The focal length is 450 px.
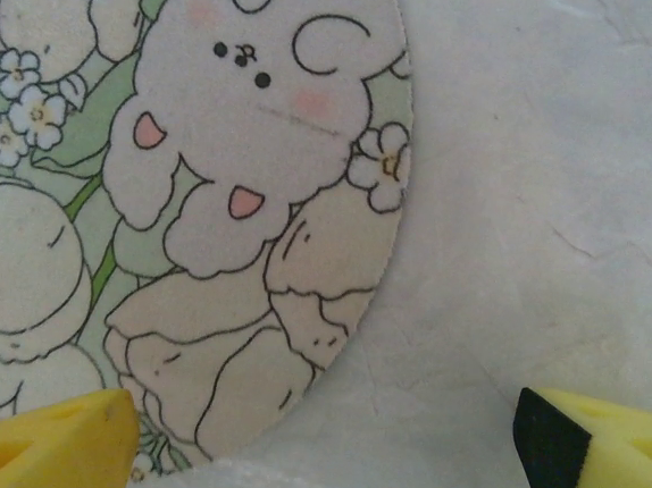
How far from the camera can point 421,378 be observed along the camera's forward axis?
0.313 feet

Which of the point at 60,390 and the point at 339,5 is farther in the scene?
the point at 60,390

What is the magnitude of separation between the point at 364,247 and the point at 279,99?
1.40 inches

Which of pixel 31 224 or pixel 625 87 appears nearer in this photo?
pixel 625 87

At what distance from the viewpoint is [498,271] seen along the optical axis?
0.294 ft

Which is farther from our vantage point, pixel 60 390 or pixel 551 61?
pixel 60 390

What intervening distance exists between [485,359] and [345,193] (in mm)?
45

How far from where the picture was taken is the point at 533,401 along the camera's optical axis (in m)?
0.086

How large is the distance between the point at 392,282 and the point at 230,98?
0.052m

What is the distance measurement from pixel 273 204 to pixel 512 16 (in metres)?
0.059

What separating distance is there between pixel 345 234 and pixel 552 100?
4.7 centimetres

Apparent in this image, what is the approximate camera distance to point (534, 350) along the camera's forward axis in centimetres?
9.1

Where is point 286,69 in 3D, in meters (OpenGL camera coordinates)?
(-0.008, 0.036, -0.091)

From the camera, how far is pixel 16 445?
2.72 inches

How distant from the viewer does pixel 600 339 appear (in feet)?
0.289

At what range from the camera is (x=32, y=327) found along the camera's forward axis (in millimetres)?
112

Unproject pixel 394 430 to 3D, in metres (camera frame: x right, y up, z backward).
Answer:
(0.015, -0.041, -0.098)

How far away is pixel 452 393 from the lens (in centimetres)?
9.5

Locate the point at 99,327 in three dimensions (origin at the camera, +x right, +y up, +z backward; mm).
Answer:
(-56, -20, -108)

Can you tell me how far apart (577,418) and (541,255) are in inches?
1.17

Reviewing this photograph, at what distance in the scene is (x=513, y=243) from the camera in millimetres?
88
